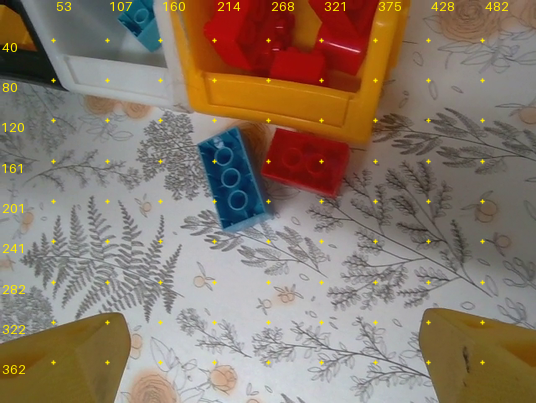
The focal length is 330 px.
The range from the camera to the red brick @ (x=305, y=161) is 8.0 in.
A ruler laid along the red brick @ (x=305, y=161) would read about 2.0 in.
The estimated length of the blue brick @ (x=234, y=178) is 2.6 in.
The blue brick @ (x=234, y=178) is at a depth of 8.7 in.
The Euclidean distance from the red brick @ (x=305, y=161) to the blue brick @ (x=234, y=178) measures 1.9 in.
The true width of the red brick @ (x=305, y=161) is 1.4 in.
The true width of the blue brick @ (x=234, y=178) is 1.3 in.
